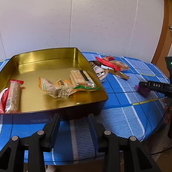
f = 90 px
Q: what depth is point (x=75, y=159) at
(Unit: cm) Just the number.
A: 11.5
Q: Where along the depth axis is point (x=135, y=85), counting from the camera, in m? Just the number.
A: 0.304
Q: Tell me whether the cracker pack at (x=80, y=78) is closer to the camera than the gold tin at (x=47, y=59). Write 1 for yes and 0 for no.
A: 1
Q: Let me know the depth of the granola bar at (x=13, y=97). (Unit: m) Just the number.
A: 0.151
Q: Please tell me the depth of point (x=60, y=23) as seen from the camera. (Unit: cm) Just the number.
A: 34.3
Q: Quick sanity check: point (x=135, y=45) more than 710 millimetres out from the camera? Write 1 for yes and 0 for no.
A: 0
